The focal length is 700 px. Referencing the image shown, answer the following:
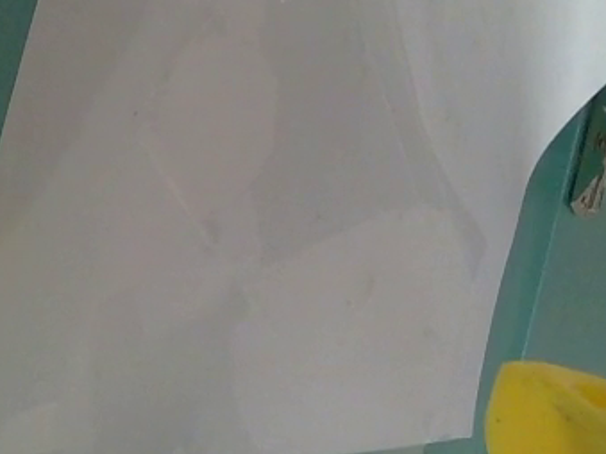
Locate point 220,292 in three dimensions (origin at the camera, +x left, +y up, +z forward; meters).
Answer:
(0.018, -0.014, 0.150)

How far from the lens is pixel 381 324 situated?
0.208m

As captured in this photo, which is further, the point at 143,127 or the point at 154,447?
the point at 154,447

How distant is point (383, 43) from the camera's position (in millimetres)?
178

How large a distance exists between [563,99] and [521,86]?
0.026m

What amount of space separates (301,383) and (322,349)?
0.034 ft

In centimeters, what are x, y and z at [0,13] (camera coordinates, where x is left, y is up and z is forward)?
(4.5, 3.2, 9.7)

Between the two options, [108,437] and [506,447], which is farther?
[108,437]

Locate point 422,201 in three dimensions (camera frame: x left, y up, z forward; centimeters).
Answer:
(-3.4, 0.8, 21.1)

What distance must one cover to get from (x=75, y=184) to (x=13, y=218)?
0.041 ft

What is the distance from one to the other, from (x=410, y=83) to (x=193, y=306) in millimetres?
89

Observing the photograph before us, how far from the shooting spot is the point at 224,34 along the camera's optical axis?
134 millimetres

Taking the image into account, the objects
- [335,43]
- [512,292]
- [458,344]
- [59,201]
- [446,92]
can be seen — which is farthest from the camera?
[512,292]

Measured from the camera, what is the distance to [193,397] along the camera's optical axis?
0.492 ft

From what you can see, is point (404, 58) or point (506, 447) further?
point (404, 58)

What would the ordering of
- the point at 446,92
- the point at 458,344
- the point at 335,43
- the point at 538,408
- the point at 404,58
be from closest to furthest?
1. the point at 538,408
2. the point at 335,43
3. the point at 404,58
4. the point at 446,92
5. the point at 458,344

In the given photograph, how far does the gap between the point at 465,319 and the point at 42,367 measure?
169 millimetres

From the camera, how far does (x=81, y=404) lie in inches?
4.94

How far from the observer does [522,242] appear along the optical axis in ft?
0.921

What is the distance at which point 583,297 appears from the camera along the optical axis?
0.358m

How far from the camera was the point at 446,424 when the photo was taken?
0.848 feet

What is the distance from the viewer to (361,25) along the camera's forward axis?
169mm

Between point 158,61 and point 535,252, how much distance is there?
0.211 metres
